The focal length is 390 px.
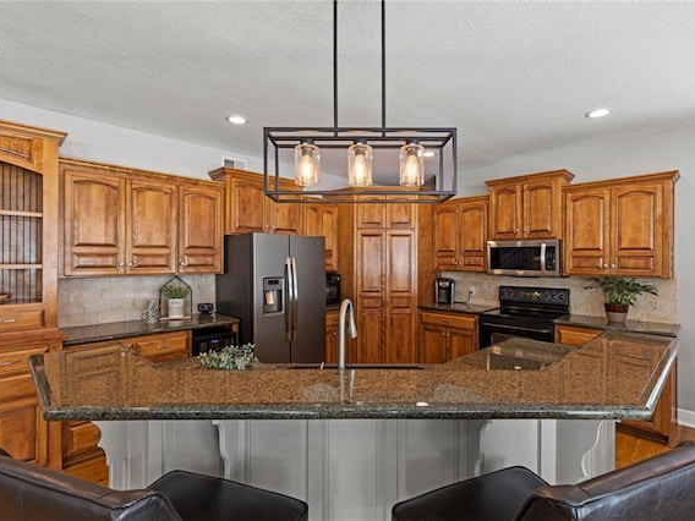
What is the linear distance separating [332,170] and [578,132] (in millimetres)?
2835

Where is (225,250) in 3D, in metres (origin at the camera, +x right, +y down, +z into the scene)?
(-1.18, -0.10, 3.87)

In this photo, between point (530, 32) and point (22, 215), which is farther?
point (22, 215)

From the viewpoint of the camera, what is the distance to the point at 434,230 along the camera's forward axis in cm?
490

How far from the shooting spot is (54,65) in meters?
2.41

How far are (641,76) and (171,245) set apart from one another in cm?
370

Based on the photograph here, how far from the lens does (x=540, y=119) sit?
322 cm

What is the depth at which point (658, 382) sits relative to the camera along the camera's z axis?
1353 millimetres

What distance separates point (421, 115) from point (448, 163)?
1.54 meters

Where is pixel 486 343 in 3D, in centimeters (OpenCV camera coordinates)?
(145, 86, 409)

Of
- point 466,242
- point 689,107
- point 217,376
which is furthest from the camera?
point 466,242

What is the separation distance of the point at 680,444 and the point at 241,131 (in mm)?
3600

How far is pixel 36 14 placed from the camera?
1.91 meters

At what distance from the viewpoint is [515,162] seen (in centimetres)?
451

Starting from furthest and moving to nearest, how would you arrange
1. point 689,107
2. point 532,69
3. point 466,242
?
1. point 466,242
2. point 689,107
3. point 532,69

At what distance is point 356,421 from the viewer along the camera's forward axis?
1462 millimetres

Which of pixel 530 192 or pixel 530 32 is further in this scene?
pixel 530 192

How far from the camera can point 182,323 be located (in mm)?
3424

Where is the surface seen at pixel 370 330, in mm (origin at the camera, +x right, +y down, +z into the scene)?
(272, 832, 4659)

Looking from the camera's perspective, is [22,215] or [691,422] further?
[691,422]

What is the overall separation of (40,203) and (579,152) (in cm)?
473

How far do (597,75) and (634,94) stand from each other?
1.76 ft

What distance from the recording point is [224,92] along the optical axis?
9.09 feet
